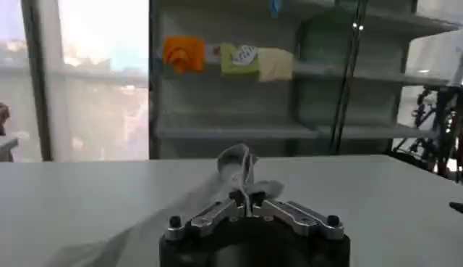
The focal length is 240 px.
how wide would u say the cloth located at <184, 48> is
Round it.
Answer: 18 centimeters
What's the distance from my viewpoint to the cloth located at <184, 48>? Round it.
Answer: 106 centimeters
